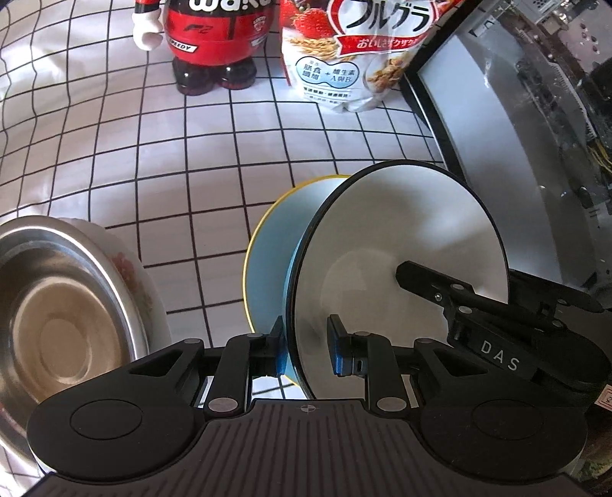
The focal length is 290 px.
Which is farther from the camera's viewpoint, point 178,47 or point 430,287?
point 178,47

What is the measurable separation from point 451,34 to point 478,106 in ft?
0.332

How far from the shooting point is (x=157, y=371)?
74 mm

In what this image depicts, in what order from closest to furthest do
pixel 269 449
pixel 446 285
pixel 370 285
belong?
1. pixel 269 449
2. pixel 446 285
3. pixel 370 285

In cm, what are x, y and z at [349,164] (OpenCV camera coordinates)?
(4.3, -8.7, 27.9)

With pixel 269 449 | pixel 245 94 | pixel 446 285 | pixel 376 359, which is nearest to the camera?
pixel 269 449

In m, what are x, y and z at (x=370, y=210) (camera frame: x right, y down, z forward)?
(0.034, -0.022, 0.149)

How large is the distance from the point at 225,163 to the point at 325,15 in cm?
15.6

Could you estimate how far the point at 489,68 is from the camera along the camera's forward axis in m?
0.209

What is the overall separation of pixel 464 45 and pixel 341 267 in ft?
0.979

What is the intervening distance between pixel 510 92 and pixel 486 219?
0.180 m

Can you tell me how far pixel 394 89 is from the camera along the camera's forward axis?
0.332 m

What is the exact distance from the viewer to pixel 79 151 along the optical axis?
197 mm

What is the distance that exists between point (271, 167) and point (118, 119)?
168mm

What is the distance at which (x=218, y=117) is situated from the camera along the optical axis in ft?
0.812

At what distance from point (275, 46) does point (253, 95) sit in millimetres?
91

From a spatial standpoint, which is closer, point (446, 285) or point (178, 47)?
point (446, 285)

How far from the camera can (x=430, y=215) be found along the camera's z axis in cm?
15.7

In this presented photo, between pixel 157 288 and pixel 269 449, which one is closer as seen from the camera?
pixel 269 449

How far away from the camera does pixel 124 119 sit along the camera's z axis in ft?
0.712

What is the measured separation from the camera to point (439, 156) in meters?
0.325

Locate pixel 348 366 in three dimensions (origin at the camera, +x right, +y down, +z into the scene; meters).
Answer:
(0.015, 0.042, 0.098)

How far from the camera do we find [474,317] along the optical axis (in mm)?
112
